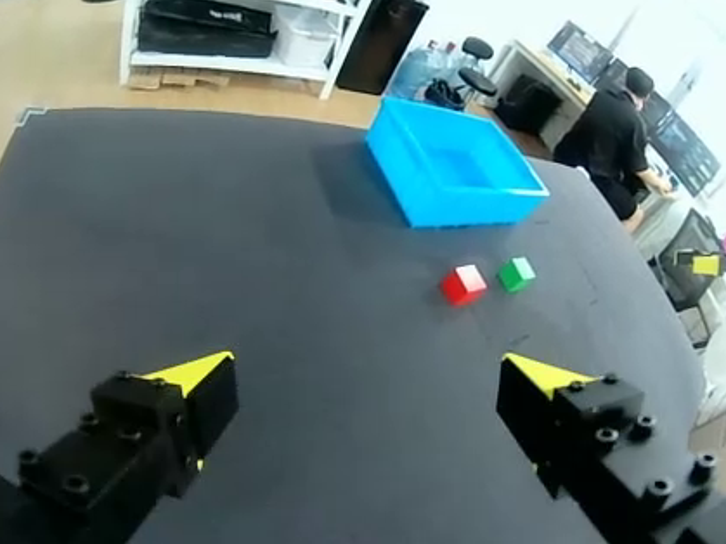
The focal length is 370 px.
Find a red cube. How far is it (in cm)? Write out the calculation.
Pixel: (463, 283)
Endpoints: (446, 296), (480, 273)
Size in pixels = sqrt((480 - 446)^2 + (296 - 273)^2) = 41 px
True size: about 4.3 cm
Distance from the camera = focal length * true size / size in pixels = 370 * 4.3 / 41 = 38.8 cm
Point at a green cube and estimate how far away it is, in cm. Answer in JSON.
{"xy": [517, 274], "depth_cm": 40.7}
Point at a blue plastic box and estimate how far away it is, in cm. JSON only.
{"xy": [456, 174], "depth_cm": 53.3}
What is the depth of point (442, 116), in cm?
51.0
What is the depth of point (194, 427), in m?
0.076
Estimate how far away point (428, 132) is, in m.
0.523
